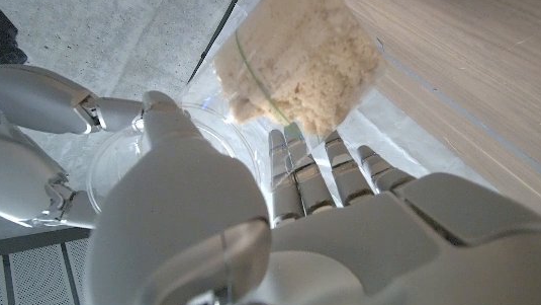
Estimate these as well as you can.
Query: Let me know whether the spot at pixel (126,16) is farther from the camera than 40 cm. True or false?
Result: true
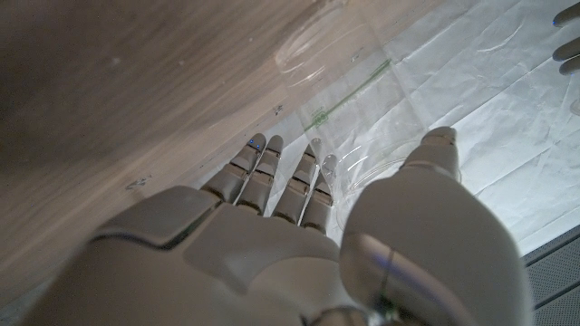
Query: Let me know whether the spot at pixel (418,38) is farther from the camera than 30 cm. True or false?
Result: true
